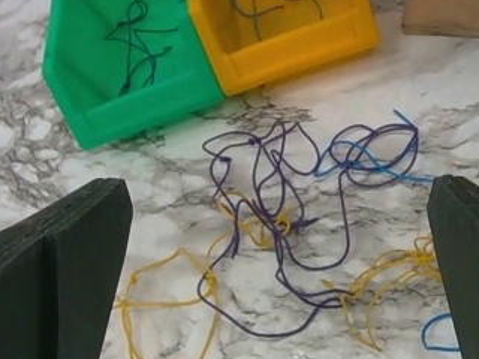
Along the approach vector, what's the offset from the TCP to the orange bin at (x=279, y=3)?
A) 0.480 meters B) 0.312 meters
B) 0.312 meters

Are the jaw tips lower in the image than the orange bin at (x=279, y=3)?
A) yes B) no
A) yes

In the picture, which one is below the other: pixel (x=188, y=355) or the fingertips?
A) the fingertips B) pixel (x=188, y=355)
B) pixel (x=188, y=355)

